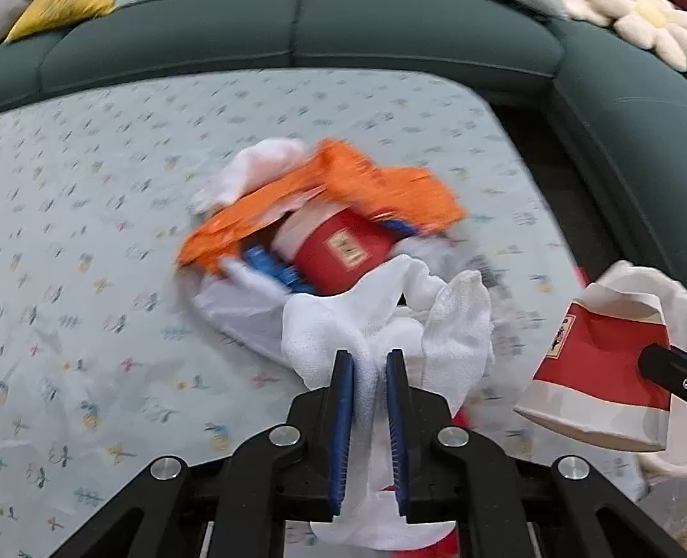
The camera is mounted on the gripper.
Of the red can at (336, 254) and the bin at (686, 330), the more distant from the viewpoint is the bin.
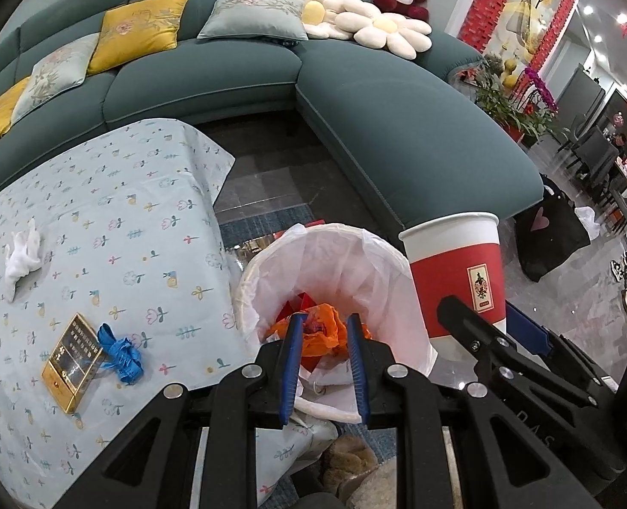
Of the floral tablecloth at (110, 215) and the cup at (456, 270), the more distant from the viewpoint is the floral tablecloth.
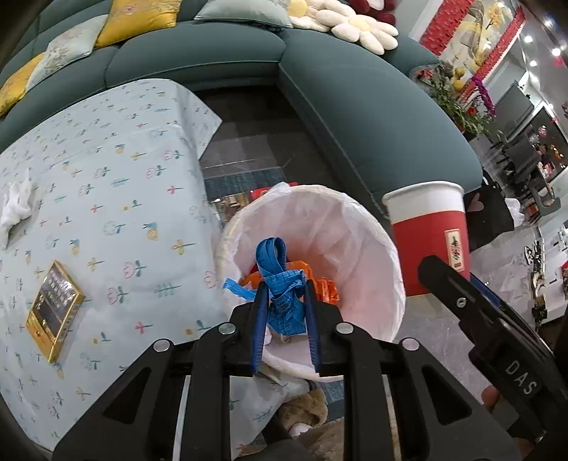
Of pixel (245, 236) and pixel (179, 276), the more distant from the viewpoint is pixel (245, 236).
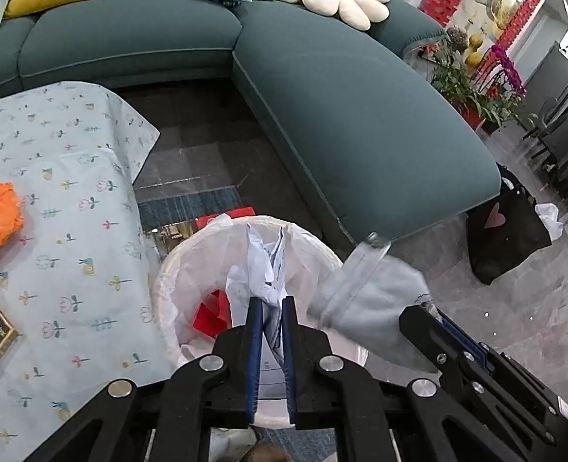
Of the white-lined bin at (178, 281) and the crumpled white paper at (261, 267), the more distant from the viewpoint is the white-lined bin.
